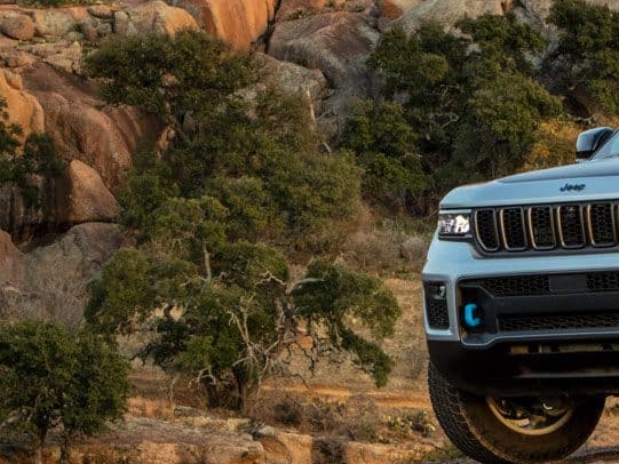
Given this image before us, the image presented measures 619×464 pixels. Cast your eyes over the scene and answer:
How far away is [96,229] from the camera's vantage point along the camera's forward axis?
39959 mm

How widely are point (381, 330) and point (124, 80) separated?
19.5m

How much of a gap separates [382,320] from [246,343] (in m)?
1.95

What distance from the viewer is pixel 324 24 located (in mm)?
51715

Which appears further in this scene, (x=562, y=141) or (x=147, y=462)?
(x=562, y=141)

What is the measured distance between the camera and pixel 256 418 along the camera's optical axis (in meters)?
24.4

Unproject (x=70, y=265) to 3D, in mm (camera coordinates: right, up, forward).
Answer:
(-4869, -690, 37284)

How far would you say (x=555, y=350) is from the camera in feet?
23.6

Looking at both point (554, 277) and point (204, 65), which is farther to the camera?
point (204, 65)

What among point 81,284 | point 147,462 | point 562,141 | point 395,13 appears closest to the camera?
point 147,462

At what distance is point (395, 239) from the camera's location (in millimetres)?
39060

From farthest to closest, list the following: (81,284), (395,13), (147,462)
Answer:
1. (395,13)
2. (81,284)
3. (147,462)

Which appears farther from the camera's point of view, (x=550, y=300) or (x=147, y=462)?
(x=147, y=462)

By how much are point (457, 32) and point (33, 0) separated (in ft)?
38.7

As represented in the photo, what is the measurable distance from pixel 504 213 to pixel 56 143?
35.6 meters

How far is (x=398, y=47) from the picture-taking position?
4639 cm

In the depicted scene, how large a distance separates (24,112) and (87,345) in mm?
20311

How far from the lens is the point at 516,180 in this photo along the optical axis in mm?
7627

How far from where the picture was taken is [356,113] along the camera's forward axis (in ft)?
147

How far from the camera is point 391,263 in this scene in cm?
3716

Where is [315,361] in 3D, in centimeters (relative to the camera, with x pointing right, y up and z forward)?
(8, -182, 2514)

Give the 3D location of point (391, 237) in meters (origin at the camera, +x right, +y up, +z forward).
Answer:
(1.80, -0.11, 39.10)

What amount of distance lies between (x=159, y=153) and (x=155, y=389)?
17.5m
